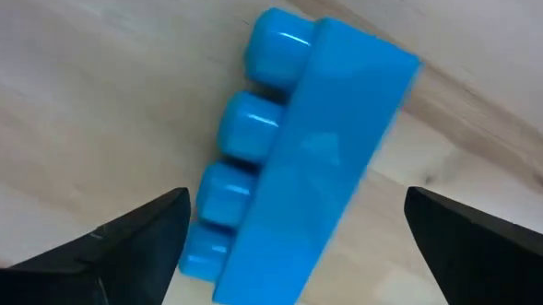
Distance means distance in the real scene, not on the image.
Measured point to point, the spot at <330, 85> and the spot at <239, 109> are 3.3 cm apart.
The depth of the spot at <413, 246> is 17.0 cm.
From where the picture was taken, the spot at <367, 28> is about 12.6 cm away.
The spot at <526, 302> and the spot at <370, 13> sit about 11.0 cm from each other.
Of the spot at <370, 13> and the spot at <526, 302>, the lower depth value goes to the spot at <526, 302>.
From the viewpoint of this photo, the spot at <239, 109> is 10.9 cm away.
